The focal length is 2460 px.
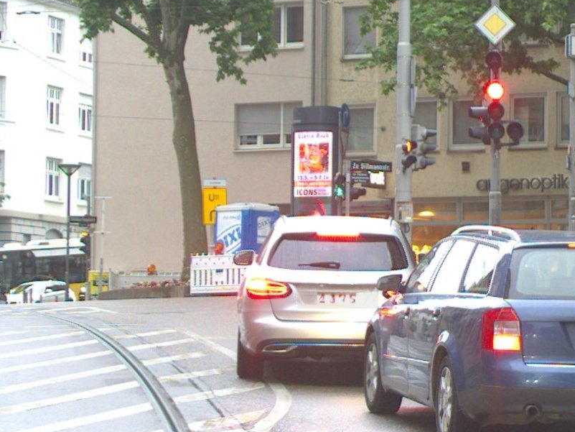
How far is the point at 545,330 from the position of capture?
49.8 ft

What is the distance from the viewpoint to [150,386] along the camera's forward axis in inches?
820

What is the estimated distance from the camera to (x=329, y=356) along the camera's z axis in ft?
70.5

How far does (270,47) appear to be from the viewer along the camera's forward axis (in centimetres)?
7482

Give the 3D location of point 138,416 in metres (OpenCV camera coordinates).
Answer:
(-1.08, 1.45, 18.00)

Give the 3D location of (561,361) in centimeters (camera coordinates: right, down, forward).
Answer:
(170, 90, 1516)

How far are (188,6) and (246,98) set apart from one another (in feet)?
37.5

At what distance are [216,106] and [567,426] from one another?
196 feet

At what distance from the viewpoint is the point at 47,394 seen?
794 inches

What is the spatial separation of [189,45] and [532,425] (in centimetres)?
4876

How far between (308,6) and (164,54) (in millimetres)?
5145

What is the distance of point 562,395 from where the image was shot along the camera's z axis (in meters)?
15.1

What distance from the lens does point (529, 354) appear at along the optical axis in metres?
15.1

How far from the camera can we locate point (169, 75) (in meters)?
76.6

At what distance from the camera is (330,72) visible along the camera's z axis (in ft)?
242

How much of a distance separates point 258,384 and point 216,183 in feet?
139

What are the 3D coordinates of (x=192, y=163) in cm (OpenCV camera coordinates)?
(-293, -160, 7595)

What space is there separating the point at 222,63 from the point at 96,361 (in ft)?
171

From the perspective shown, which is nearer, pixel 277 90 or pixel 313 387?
pixel 313 387
